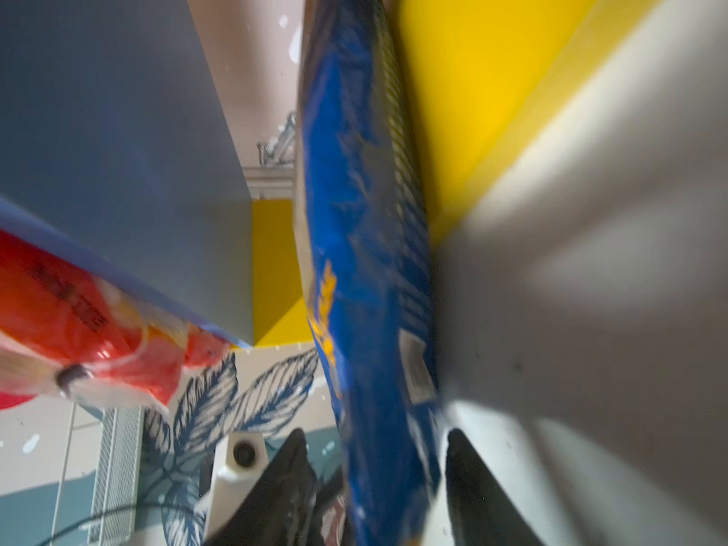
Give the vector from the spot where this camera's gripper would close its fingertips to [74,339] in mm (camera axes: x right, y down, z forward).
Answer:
(-112, -26, 23)

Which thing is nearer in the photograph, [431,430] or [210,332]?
[431,430]

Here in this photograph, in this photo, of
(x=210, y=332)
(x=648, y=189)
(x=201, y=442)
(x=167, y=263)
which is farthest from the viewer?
(x=201, y=442)

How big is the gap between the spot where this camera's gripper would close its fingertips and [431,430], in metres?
0.017

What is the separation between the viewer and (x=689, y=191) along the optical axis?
48 millimetres

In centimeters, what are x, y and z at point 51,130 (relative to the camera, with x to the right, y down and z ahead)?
(-9.2, -3.9, 9.3)

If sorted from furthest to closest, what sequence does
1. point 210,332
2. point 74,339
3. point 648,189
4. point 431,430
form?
point 210,332, point 74,339, point 431,430, point 648,189

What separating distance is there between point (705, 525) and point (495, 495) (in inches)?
1.33

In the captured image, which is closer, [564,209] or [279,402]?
[564,209]

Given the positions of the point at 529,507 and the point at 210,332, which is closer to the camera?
the point at 529,507

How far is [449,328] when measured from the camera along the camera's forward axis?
0.455 feet

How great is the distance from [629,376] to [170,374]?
0.220 m

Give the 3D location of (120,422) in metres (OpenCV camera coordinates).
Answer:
(-0.361, 0.206, 0.471)

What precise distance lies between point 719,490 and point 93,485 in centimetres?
69.0

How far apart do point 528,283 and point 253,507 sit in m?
0.086

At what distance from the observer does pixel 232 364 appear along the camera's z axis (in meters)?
0.559

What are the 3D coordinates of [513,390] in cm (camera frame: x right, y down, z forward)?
(4.8, 3.5, 9.7)

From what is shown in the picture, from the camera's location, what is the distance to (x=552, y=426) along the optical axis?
8.2 centimetres

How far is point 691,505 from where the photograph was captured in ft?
0.169

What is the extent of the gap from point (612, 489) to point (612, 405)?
0.018 meters

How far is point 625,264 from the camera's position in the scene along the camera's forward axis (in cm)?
6.0

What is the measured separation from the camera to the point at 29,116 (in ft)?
0.280

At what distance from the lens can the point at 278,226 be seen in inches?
17.28

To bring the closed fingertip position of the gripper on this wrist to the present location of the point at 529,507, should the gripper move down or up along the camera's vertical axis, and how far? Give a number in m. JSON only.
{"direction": "down", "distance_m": 0.018}

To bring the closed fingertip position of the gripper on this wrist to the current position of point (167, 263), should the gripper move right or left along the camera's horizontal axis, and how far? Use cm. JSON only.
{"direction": "left", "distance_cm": 10.8}

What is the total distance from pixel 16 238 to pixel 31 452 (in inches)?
24.13

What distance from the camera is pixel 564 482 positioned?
3.10 inches
